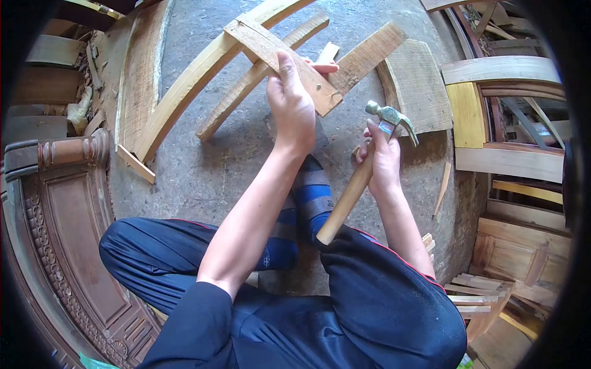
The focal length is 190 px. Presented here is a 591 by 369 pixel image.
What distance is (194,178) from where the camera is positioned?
506 mm

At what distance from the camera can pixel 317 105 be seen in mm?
226

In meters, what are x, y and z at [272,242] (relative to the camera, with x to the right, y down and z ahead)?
(-0.046, 0.139, 0.446)

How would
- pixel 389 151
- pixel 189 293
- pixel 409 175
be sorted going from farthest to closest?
pixel 409 175, pixel 389 151, pixel 189 293

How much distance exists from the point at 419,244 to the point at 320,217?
0.242 m

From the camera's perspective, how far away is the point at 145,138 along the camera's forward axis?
0.830 ft

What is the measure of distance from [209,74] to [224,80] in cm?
27.4

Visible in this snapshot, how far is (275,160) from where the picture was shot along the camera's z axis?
0.240 meters

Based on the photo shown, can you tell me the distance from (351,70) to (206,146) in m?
0.423

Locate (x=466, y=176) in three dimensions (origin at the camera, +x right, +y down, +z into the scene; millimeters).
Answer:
(795, -39, 583)

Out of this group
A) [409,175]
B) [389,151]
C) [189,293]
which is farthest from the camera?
[409,175]

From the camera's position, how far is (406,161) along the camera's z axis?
542 millimetres

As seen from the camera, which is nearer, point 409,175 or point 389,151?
point 389,151

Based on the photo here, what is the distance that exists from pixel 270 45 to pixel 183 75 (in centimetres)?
14.7

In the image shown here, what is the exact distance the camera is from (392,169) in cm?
28.3

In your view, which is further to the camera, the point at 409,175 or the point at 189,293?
the point at 409,175

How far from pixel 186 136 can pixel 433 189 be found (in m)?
0.868

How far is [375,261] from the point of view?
219mm

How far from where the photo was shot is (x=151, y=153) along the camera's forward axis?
0.271 metres

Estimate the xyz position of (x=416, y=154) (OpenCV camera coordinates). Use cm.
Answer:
(43.3, -10.6, 54.5)

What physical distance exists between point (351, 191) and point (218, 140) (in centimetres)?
37.9

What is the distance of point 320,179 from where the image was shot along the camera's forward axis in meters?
0.490
